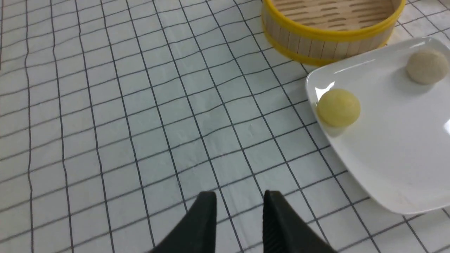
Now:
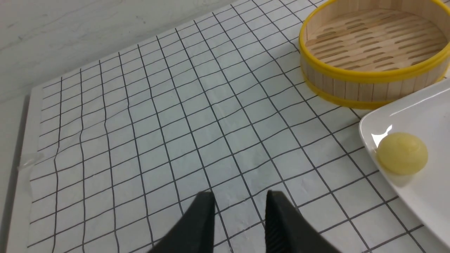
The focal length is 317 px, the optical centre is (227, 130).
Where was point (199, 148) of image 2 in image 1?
[153, 86]
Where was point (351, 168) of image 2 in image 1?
[294, 118]
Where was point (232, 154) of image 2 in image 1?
[187, 95]
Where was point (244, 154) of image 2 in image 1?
[198, 96]
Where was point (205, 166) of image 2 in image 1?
[158, 105]
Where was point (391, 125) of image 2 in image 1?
[333, 82]
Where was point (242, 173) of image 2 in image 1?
[195, 115]
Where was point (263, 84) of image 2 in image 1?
[223, 29]
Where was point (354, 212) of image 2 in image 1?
[291, 156]
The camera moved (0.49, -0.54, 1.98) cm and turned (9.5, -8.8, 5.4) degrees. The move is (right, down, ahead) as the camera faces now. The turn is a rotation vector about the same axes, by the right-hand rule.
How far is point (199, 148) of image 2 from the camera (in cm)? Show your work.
Same point in image 1: (153, 86)
Lens distortion: small
Without the rotation = (153, 86) rotated by (-9.5, 8.8, -5.4) degrees = (202, 144)
Disparity in y = 144 - 148 = -4 px, too small to triangulate
Depth ~ 52.3 cm
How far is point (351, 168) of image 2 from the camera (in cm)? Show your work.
Same point in image 1: (294, 118)
Lens distortion: small
Without the rotation = (294, 118) rotated by (-9.5, 8.8, -5.4) degrees = (349, 162)
Disparity in y = 162 - 168 = -6 px, too small to triangulate
Depth ~ 42.9 cm
